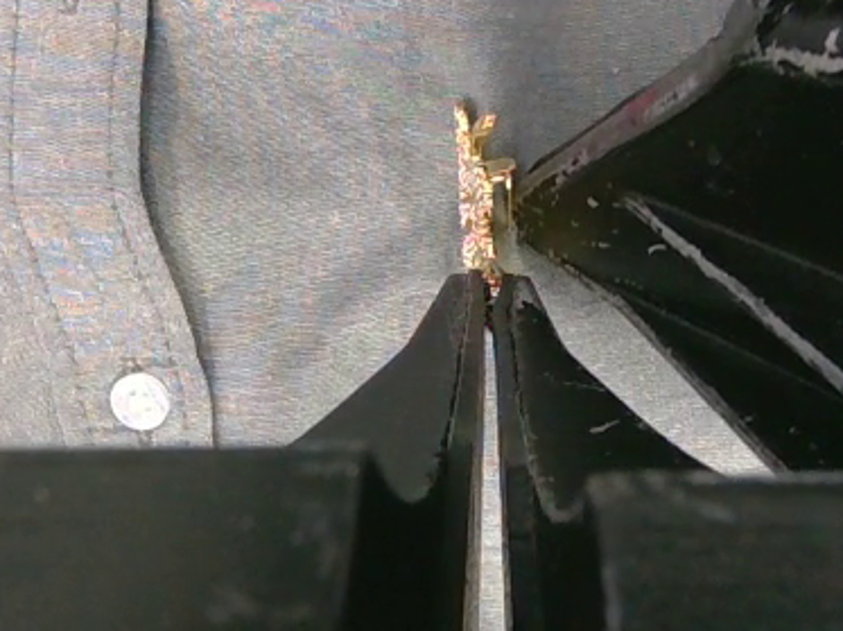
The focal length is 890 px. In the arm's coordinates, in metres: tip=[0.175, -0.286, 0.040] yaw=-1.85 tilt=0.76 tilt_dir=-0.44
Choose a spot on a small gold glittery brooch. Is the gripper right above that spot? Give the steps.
Small gold glittery brooch: at (482, 173)
Going straight down, the gripper lands at: (474, 265)
Offset right in the picture ≈ 0.001 m
Offset up in the picture ≈ 0.019 m
Picture right, in the arm's axes = (cos(yaw), sin(yaw)) = (cos(-1.85), sin(-1.85)) = (-0.276, -0.961)
Picture up, in the arm's axes = (-sin(yaw), cos(yaw)) = (0.961, -0.276)
Move = offset right × picture right + offset up × picture up = 0.001 × (-0.276, -0.961) + 0.019 × (0.961, -0.276) = (0.018, -0.006) m
New position = tip + move = (0.175, -0.286) + (0.018, -0.006) = (0.193, -0.292) m
Length of the move = √(0.018² + (-0.006)²) = 0.019 m
Lined up (within 0.02 m)? 0.019 < 0.02, so yes
